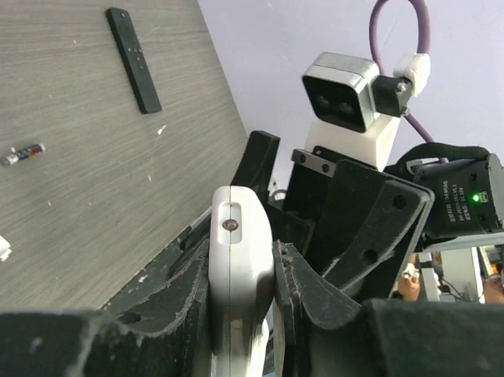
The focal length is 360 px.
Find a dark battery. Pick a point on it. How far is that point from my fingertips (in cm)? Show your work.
Where the fingertips would meet: pixel (248, 245), depth ≈ 14.9 cm
Dark battery: pixel (36, 149), depth ≈ 36.5 cm
Ahead = object depth - fingertip depth = 36.5 - 14.9 = 21.6 cm
Right of the fingertips ≈ -22.1 cm
Down from the fingertips ≈ -7.1 cm
Total distance = √(ahead² + right² + down²) = √(21.6² + (-22.1)² + (-7.1)²) = 31.7 cm
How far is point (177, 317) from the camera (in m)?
0.069
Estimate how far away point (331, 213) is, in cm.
23.1
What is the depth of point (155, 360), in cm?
5.0
